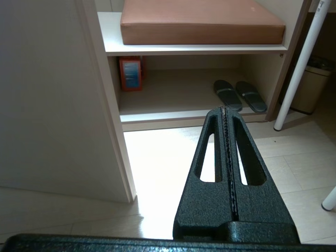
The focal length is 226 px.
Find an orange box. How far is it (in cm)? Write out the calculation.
Pixel: (130, 73)
Opposite edges: (120, 74), (142, 72)
Apparent size = sqrt((142 - 120)^2 + (74 - 72)^2) = 22 px
Physical size ≈ 11.1 cm
Depth = focal length * physical size / apparent size = 226 * 11.1 / 22 = 114.0 cm
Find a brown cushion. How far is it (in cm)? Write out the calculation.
Pixel: (200, 21)
Opposite edges: (120, 22), (283, 22)
Apparent size = 283 - 120 = 163 px
Physical size ≈ 68.6 cm
Depth = focal length * physical size / apparent size = 226 * 68.6 / 163 = 95.1 cm
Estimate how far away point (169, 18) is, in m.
0.896
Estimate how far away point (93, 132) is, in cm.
60.6
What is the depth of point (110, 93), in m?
0.557
